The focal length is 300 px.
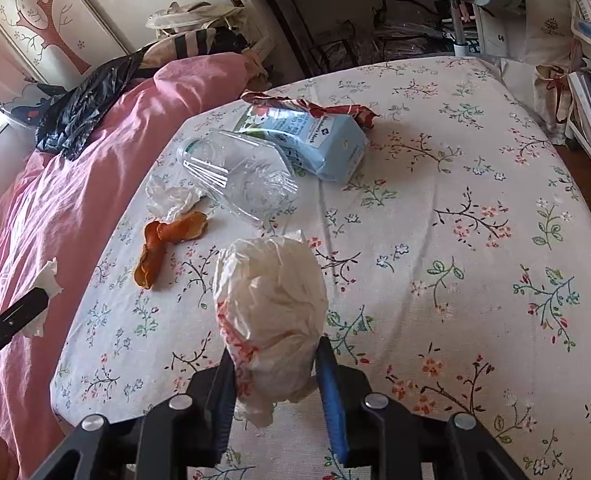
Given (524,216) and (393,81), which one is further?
(393,81)

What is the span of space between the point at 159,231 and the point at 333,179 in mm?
172

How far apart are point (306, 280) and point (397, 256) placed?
0.085 metres

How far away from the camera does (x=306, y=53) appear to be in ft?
4.057

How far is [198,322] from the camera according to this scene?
203 mm

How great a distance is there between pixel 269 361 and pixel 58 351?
0.321 meters

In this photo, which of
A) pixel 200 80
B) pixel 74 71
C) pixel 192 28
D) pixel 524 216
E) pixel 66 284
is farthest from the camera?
pixel 74 71

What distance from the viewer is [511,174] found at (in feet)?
0.585

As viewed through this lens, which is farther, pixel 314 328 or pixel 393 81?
pixel 393 81

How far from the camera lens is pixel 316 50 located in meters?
1.245

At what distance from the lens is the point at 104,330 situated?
0.236 metres

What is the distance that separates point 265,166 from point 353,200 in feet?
0.233

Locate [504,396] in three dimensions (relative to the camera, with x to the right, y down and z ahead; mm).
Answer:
(104, 71, 102)

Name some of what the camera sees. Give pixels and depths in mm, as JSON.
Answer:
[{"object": "light blue packet", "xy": [316, 136], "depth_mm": 208}]

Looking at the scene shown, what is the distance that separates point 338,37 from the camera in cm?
122.8

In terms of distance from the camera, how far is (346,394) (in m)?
0.076

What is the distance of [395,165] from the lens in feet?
0.748

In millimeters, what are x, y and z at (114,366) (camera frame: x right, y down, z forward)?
(-157, 106, 203)
